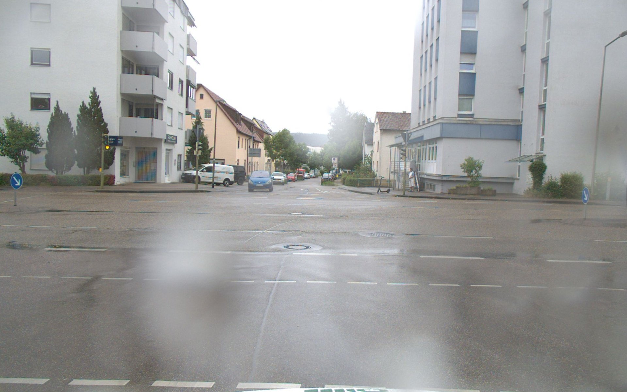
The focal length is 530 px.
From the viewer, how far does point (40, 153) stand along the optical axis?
32541 millimetres

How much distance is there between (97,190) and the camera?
30.0 meters

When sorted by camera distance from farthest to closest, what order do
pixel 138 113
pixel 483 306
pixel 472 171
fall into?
pixel 138 113
pixel 472 171
pixel 483 306

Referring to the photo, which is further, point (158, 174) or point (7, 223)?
point (158, 174)

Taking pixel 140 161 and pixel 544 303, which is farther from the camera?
pixel 140 161

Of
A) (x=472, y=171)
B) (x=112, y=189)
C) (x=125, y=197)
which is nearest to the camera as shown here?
(x=125, y=197)

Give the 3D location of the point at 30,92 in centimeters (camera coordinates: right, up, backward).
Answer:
(-1880, 623, -3439)

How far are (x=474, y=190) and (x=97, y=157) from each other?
23701mm

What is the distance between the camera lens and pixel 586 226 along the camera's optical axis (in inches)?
728

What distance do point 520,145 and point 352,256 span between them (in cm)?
2899

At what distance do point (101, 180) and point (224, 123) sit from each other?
33.3 m

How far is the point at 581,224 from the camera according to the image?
1904 centimetres

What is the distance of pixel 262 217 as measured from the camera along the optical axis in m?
19.3

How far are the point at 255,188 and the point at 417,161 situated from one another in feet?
55.8

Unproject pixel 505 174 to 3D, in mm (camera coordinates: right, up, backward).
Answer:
(13213, 1216, -37345)

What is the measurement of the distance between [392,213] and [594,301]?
1402 centimetres

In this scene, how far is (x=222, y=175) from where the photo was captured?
156 ft

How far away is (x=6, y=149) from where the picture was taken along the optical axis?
3166 centimetres

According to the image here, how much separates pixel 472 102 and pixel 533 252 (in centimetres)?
2574

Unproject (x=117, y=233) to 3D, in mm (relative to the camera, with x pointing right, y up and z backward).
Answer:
(-5773, -1101, -15098)

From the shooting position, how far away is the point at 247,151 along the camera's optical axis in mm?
76664

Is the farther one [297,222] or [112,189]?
[112,189]

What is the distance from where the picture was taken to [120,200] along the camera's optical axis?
25.1m
